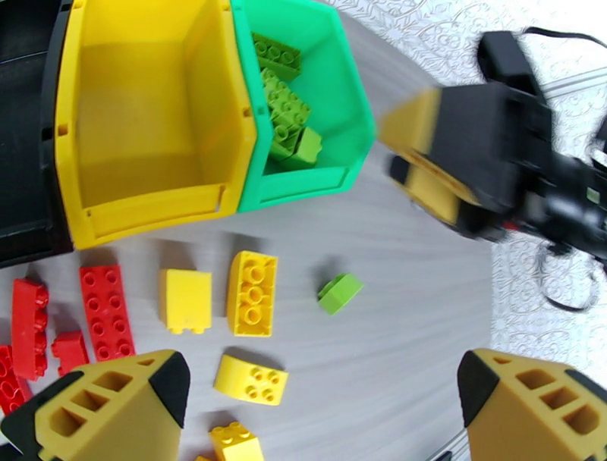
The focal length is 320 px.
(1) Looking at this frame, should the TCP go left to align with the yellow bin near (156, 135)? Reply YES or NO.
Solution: YES
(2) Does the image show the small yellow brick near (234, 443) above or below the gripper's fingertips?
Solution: Below.
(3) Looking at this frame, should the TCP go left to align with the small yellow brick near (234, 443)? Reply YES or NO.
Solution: YES
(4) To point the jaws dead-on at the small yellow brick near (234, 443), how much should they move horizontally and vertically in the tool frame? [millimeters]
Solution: Left by 63 mm and down by 154 mm.
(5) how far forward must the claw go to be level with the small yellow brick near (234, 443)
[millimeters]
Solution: About 36 mm.
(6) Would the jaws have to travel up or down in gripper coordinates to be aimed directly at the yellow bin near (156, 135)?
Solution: Up.
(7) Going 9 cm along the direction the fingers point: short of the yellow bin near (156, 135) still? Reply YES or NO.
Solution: YES
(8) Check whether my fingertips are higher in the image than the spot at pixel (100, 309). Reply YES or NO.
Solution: NO.
